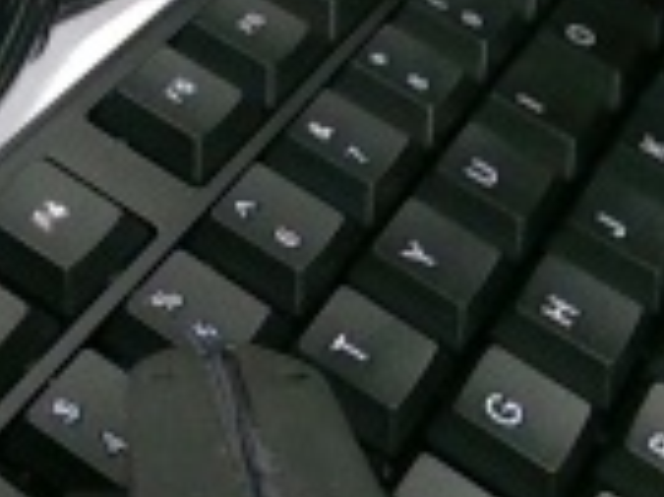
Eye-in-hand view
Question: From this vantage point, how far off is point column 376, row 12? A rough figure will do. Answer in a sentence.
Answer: The camera is 17cm from point column 376, row 12.

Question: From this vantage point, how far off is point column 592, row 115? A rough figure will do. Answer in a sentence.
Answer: The camera is 17cm from point column 592, row 115.

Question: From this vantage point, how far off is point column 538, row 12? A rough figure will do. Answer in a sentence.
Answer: The camera is 18cm from point column 538, row 12.

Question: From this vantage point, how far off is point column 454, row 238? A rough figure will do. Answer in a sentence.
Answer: The camera is 14cm from point column 454, row 238.

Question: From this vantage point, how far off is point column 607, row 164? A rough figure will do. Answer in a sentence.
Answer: The camera is 16cm from point column 607, row 164.

